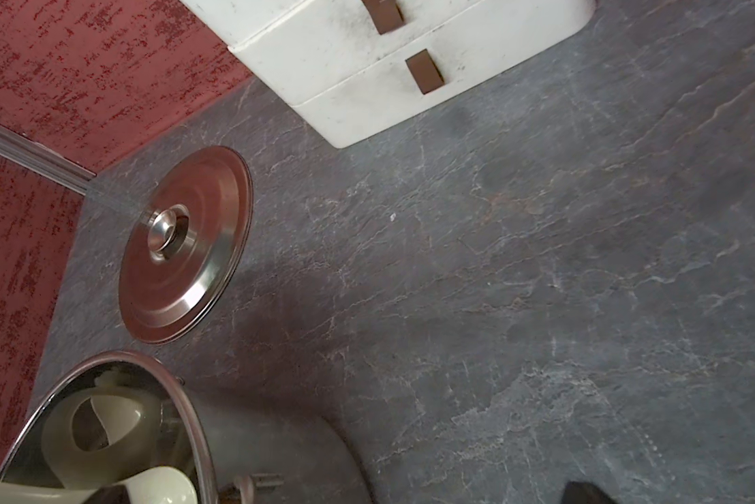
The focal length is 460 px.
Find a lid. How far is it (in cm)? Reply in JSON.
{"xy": [193, 224], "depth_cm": 59.4}
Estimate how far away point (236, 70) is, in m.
0.697
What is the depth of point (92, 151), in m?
0.864
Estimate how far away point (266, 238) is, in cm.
52.2
